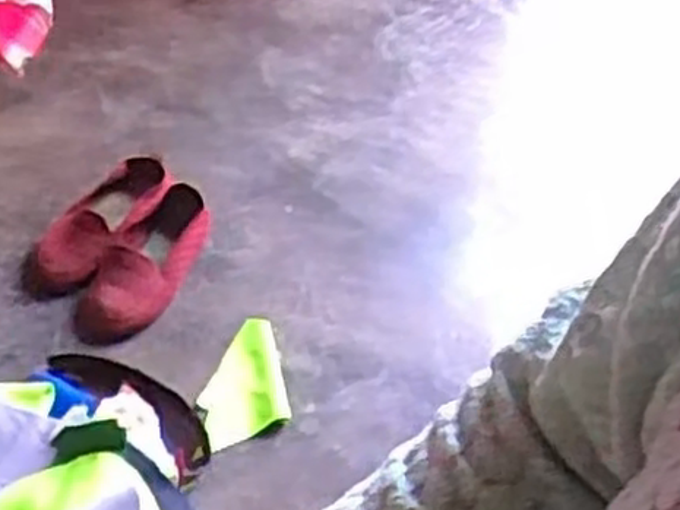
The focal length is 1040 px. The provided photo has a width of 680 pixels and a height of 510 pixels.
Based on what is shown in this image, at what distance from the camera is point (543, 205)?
54.45 inches

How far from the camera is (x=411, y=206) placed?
1.345 metres

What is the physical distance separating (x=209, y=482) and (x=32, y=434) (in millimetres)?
180

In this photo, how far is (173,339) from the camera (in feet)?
3.784

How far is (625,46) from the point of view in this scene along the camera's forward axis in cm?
162.8

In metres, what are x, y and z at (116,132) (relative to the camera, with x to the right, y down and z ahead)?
(-0.304, -0.167, 1.404)

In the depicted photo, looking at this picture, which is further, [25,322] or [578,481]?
[25,322]

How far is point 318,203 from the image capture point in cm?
131.4

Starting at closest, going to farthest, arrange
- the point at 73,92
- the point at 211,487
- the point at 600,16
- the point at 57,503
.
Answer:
the point at 57,503, the point at 211,487, the point at 73,92, the point at 600,16

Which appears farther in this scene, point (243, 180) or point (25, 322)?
point (243, 180)

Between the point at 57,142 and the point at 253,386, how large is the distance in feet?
1.552

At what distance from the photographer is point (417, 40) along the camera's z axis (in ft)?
5.075

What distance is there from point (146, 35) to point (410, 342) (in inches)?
25.24

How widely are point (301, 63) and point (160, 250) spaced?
42.2 cm

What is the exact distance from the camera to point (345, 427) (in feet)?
3.584

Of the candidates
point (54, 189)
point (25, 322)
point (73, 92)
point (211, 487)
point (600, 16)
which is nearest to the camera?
point (211, 487)

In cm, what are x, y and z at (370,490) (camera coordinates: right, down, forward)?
(1.4, 11.1, 48.6)

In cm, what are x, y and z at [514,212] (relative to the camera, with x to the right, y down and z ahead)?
(22.3, -5.4, 137.0)

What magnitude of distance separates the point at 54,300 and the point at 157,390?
0.184 metres

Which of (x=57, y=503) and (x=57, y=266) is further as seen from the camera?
(x=57, y=266)

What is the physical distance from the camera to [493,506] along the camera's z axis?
1.526 feet

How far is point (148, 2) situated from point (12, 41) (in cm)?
46.3

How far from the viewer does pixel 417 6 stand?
5.318 feet
